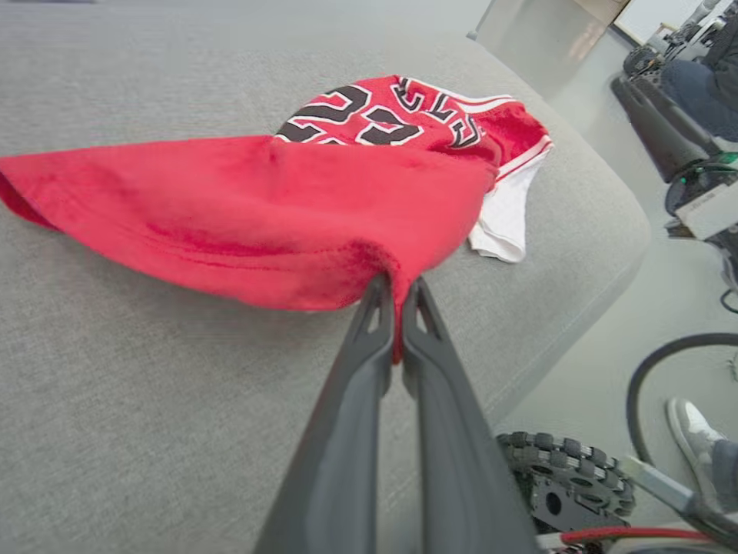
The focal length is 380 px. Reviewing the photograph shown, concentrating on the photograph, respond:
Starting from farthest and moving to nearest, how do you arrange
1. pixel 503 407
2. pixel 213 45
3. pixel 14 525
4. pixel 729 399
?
pixel 729 399 > pixel 213 45 > pixel 503 407 > pixel 14 525

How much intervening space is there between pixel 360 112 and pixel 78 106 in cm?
19.3

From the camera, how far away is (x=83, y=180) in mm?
200

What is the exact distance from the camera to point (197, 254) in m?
0.19

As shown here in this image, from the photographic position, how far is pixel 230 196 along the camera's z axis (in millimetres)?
197

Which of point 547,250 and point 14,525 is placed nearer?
point 14,525

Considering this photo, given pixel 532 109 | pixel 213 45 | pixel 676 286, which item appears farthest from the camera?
pixel 676 286

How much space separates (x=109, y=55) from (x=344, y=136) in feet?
0.68

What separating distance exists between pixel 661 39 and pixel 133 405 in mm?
3466

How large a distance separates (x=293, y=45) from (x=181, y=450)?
39.2 centimetres

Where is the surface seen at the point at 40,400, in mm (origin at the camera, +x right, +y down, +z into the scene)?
(-149, 56, 172)

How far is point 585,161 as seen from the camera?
20.81 inches

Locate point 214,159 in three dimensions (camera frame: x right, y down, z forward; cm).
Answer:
(-9.2, -7.0, 22.4)

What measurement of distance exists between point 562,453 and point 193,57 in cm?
59.4

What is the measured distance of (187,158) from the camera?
21.8 cm

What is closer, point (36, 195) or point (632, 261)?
point (36, 195)

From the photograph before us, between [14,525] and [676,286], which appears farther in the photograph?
[676,286]

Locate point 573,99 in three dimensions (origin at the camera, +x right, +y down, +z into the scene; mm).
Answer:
(1153, -1002, 2017)

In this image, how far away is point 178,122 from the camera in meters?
0.27

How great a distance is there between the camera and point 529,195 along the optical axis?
41.1cm

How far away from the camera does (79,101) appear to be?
0.26 m

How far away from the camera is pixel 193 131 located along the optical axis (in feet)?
0.90

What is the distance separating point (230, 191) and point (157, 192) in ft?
0.12
